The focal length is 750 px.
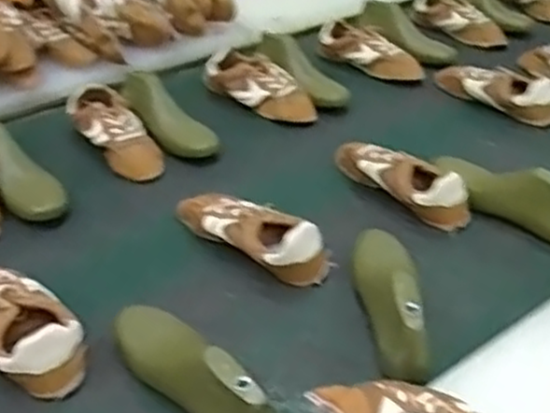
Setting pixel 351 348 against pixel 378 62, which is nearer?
pixel 351 348

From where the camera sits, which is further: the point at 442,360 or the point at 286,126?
the point at 286,126

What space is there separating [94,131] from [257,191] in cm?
26.8

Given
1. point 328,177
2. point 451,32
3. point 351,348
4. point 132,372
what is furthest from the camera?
point 451,32

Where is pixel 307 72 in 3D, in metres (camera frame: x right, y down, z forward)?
(0.059, -0.243, 1.358)

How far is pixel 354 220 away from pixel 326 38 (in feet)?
1.814

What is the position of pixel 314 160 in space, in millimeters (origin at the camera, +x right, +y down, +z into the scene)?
(64, -75, 1223)

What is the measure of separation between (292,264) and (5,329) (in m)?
0.337

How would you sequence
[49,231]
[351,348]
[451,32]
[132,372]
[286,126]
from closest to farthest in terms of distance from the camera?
1. [132,372]
2. [351,348]
3. [49,231]
4. [286,126]
5. [451,32]

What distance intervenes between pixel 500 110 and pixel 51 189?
77.7 centimetres

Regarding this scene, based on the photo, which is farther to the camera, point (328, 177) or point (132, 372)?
point (328, 177)

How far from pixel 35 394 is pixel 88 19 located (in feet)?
2.494

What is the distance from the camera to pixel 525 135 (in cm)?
128.5

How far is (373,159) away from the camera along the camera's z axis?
1123 millimetres

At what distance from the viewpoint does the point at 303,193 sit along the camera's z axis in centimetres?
114.8

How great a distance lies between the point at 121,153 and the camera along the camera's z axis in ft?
3.829

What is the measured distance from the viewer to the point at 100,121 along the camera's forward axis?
1.176m

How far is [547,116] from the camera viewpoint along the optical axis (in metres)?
1.286

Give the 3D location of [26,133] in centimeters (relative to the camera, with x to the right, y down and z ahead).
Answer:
(-39.2, -11.6, 120.0)

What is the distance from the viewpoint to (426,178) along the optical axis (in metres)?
1.061

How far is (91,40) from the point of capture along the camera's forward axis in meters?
1.403

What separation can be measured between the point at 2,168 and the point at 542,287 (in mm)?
752

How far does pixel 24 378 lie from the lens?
2.596 feet
